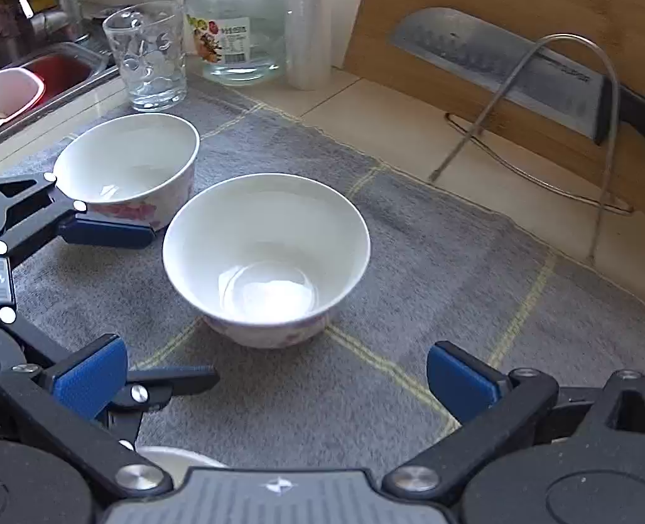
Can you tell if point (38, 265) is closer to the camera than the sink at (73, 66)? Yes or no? Yes.
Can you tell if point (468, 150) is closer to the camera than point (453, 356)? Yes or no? No.
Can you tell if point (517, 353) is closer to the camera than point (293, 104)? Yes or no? Yes.
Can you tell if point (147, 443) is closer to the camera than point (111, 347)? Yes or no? No.
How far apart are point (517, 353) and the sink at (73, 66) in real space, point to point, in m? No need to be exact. Roughly 0.64 metres.
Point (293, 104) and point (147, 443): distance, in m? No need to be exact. Roughly 0.35 metres.
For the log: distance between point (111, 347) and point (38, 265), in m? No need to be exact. Roughly 0.23 metres.
